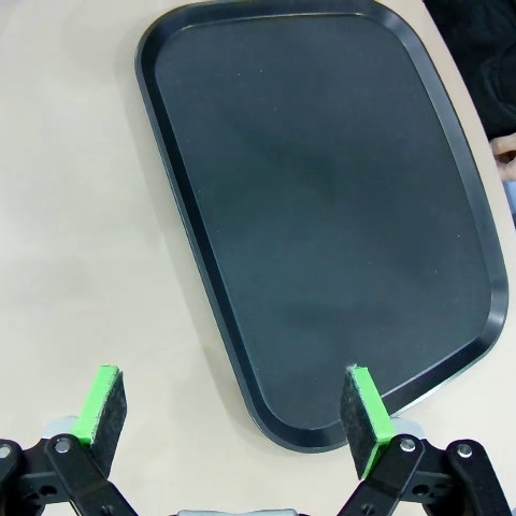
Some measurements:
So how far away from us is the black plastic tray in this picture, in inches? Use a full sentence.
From the lens, the black plastic tray is about 10.8 inches away.

